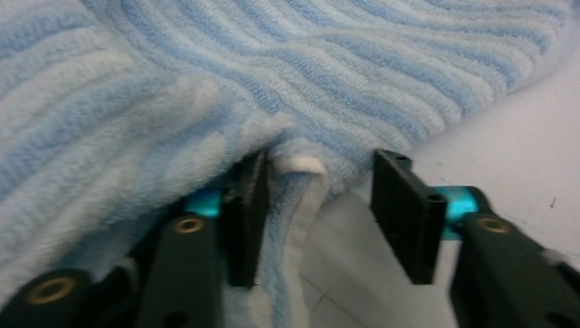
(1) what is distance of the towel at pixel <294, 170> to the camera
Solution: 92 mm
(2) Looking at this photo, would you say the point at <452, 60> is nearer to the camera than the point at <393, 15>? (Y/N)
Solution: Y
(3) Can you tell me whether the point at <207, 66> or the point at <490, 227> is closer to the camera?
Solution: the point at <490, 227>
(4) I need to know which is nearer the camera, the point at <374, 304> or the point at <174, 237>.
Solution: the point at <174, 237>
